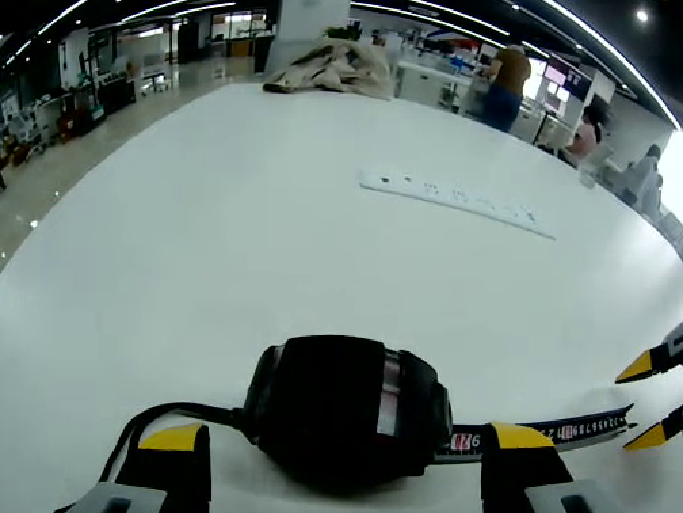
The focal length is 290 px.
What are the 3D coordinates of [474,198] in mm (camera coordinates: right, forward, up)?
(184, 365, 84)

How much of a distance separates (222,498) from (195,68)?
20.117ft

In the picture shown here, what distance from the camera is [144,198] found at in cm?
27.7

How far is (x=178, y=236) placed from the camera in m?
0.24

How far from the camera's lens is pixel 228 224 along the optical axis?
0.842ft

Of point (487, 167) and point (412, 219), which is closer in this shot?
point (412, 219)

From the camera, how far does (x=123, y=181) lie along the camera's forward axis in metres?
0.31

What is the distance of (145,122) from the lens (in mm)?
2400

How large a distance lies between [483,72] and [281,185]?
120.51 inches

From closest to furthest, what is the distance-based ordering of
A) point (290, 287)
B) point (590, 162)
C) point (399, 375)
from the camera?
point (399, 375)
point (290, 287)
point (590, 162)

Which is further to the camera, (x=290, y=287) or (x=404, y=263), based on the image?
(x=404, y=263)

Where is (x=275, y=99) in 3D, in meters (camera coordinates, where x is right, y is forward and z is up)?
(-0.159, 0.601, 0.376)

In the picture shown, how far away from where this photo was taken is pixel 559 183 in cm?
55.1

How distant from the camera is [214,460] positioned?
11.8 centimetres

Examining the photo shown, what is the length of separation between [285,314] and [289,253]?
0.202 feet

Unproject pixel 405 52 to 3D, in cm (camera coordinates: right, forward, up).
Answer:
(104.1, 402.0, 362.8)

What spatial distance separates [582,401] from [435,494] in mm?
165

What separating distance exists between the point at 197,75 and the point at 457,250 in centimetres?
555.2

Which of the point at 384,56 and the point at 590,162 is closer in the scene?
the point at 384,56

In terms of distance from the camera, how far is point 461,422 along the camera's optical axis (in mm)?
150

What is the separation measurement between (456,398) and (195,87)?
16.326 feet

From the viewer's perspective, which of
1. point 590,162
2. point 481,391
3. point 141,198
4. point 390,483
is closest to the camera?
point 390,483

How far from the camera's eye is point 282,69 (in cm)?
85.3
